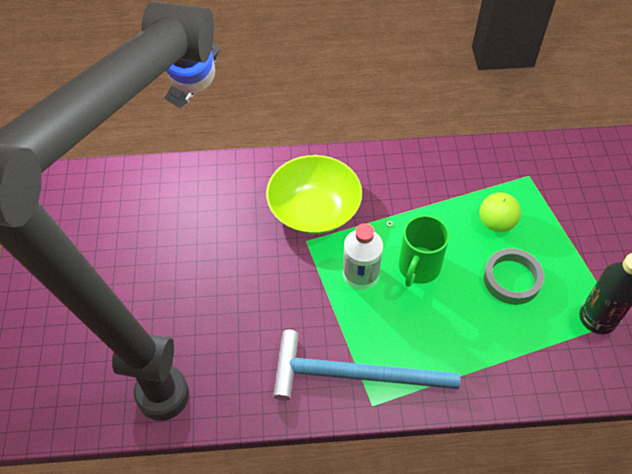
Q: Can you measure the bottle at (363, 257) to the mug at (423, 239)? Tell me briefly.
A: Estimated: 15.2 cm.
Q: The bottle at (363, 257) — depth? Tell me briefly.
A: Approximately 118.8 cm.
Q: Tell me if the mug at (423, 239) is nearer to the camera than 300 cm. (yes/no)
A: yes
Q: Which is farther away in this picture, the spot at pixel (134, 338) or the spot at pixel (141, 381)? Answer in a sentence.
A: The farther one is the spot at pixel (141, 381).
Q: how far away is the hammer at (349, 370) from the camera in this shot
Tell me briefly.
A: Roughly 116.0 cm.
